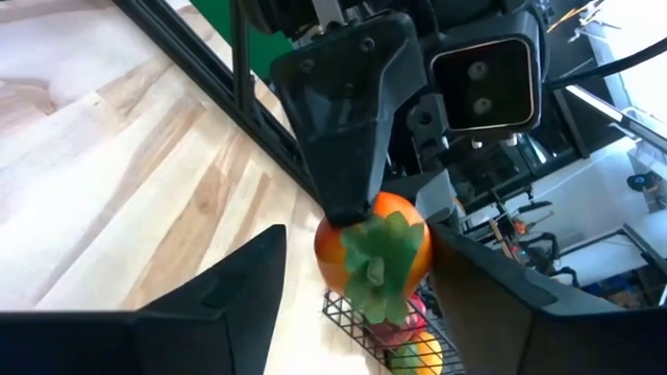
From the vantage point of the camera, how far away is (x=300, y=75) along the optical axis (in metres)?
0.13

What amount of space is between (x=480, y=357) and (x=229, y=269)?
0.206 ft

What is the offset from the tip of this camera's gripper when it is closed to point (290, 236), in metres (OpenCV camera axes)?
(-0.069, 0.056, 0.367)

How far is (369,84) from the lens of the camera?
12.3 centimetres

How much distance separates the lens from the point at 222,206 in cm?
39.7

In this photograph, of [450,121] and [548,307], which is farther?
[450,121]

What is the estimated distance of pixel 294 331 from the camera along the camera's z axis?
1.263 feet

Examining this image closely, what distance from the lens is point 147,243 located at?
295 millimetres

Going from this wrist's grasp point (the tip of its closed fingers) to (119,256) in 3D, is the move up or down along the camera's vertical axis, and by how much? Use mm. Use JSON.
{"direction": "down", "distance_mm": 40}

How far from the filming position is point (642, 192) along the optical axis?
12.851ft

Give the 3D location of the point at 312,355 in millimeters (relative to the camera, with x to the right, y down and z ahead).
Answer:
(-23, 198, 389)

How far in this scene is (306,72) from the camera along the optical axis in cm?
13.1

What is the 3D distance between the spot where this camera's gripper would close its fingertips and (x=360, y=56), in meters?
0.07

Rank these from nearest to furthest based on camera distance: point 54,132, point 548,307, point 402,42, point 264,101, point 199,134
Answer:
point 548,307
point 402,42
point 54,132
point 199,134
point 264,101

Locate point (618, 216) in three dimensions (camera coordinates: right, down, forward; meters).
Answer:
(3.404, 0.383, 3.974)

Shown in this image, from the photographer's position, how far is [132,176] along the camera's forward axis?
0.32m

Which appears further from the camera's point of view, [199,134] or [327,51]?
[199,134]

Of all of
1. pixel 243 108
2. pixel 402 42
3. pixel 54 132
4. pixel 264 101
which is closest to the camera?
pixel 402 42

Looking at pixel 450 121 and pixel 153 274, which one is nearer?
pixel 450 121

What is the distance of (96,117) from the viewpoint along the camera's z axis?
1.042ft

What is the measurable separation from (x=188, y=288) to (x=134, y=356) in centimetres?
3.0

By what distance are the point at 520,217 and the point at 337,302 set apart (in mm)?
4527

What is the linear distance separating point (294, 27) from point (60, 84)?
0.920 ft

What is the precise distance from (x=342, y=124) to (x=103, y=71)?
1.165 ft

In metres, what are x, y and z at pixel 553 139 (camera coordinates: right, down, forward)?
(2.965, -0.600, 4.484)

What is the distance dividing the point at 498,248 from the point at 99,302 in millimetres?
4000

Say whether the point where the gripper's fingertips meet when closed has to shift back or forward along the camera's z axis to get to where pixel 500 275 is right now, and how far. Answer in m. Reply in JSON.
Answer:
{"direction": "back", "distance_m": 0.036}
